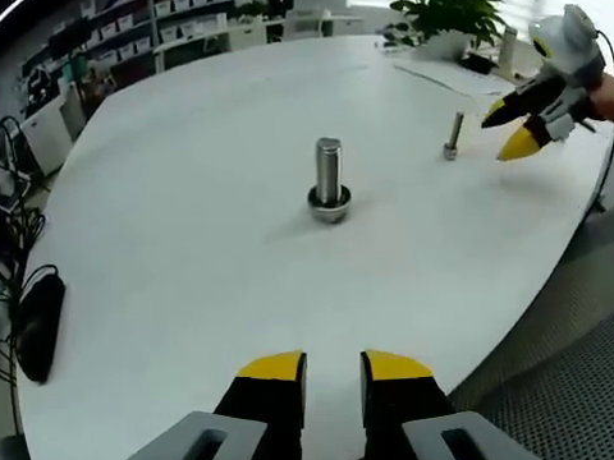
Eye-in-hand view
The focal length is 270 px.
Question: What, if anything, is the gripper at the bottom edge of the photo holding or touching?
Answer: The gripper is not holding or touching anything.

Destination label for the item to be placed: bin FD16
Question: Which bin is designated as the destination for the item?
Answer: Bin FD16

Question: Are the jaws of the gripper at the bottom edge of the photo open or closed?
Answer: Open

Question: Of the bigger stud at pixel x=329, y=175 and the surface at x=441, y=193, which sits deeper in the scene?
Answer: The surface at x=441, y=193 lies farther out.

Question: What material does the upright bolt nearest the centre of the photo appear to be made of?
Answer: Shiny metal

